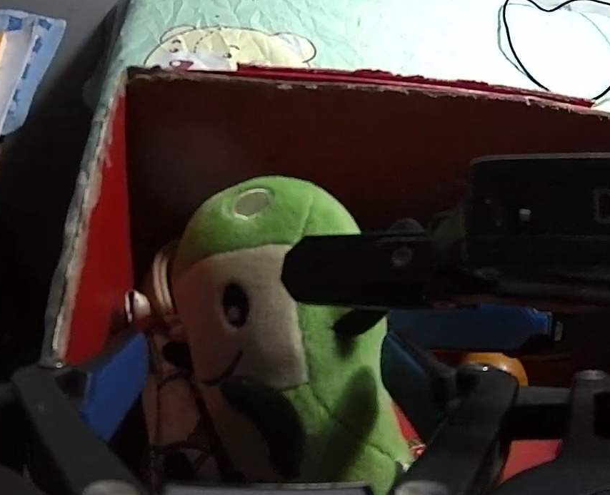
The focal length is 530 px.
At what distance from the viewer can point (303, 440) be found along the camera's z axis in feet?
0.53

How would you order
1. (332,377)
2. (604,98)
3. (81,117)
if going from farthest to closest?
(81,117)
(604,98)
(332,377)

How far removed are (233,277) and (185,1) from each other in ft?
1.41

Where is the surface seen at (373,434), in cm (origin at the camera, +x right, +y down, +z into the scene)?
(2.2, 5.9, 16.2)

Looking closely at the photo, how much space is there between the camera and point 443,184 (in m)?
0.26

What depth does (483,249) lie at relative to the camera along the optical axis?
0.352ft

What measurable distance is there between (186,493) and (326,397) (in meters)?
0.10

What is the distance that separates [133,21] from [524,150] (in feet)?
1.29

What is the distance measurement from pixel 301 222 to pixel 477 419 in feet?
0.37

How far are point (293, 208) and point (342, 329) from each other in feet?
0.15

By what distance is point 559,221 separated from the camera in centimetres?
9.5

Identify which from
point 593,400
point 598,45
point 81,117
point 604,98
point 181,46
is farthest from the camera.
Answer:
point 81,117

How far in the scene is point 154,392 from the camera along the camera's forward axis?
0.20 m

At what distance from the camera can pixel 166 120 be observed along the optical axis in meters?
0.22

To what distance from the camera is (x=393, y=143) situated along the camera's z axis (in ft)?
0.80

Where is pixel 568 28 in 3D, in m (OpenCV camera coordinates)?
(0.351, -0.281, 0.597)

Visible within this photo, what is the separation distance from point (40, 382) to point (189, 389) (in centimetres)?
11.4

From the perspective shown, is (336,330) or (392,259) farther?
(336,330)

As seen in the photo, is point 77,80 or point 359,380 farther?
point 77,80

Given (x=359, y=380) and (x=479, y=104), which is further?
(x=479, y=104)

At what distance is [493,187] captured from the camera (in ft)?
0.35

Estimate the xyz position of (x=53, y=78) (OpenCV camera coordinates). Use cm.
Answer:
(-32.8, -21.9, 61.9)

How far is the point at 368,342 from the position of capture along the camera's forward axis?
0.562ft
